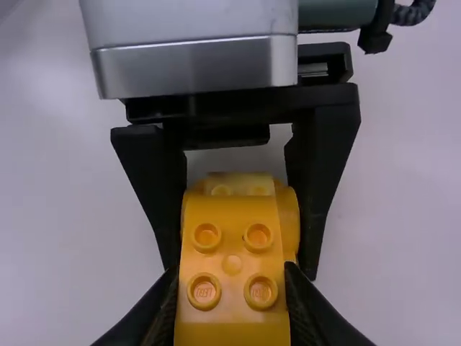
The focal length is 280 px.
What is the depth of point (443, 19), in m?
0.298
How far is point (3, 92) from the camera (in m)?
0.243
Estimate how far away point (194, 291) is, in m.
0.082
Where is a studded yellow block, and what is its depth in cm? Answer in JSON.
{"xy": [240, 230], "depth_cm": 9.4}
